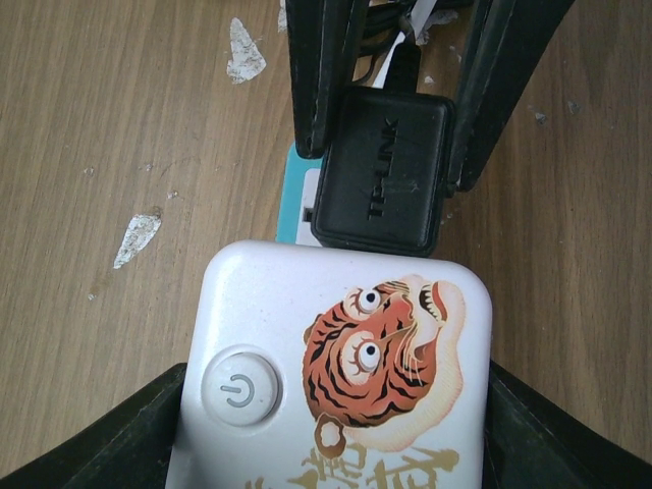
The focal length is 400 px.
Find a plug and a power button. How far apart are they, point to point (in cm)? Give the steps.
Plug: at (381, 191), depth ≈ 8.1 cm
Power button: at (240, 382), depth ≈ 7.1 cm
Difference across the image ≈ 4.4 cm
Depth difference = 8.1 - 7.1 = 1.0 cm
Distance = √(difference across the image² + depth difference²) = √(4.4² + 1.0²) = 4.5 cm
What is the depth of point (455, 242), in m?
0.164
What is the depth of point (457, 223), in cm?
16.5
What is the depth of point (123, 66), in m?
0.188
